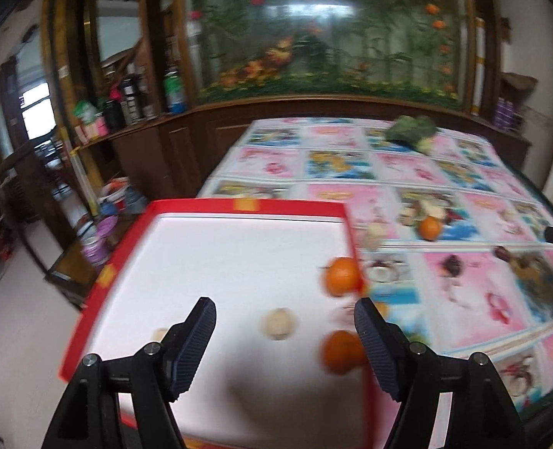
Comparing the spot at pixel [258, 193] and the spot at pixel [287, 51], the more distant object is the spot at pixel [287, 51].
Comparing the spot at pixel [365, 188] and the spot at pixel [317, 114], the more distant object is the spot at pixel [317, 114].
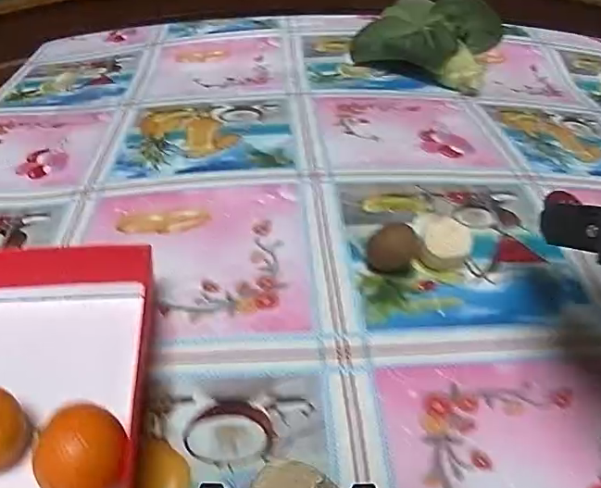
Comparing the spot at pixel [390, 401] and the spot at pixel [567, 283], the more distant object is the spot at pixel [567, 283].
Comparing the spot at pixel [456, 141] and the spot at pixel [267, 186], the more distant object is the spot at pixel [456, 141].
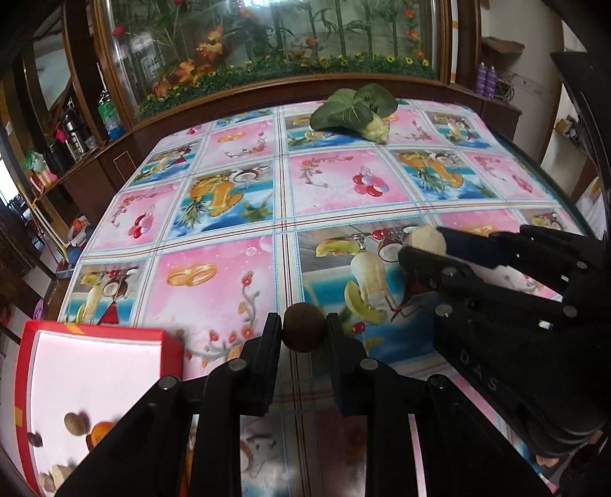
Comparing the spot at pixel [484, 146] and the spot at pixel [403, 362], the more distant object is the spot at pixel [484, 146].
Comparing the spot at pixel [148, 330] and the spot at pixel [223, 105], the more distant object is the spot at pixel [223, 105].
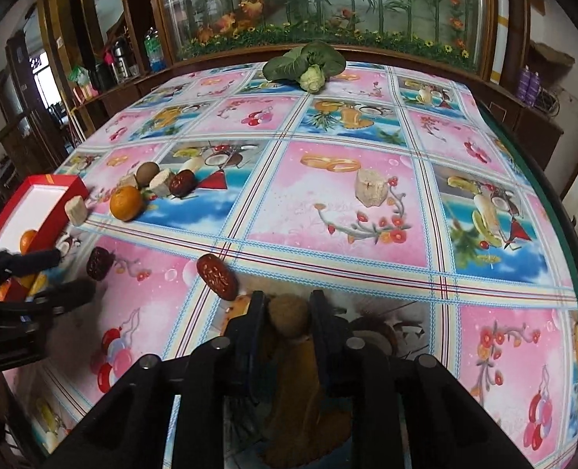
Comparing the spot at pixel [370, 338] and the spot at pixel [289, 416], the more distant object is the spot at pixel [370, 338].
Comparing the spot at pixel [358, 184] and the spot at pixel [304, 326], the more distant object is the spot at pixel [358, 184].
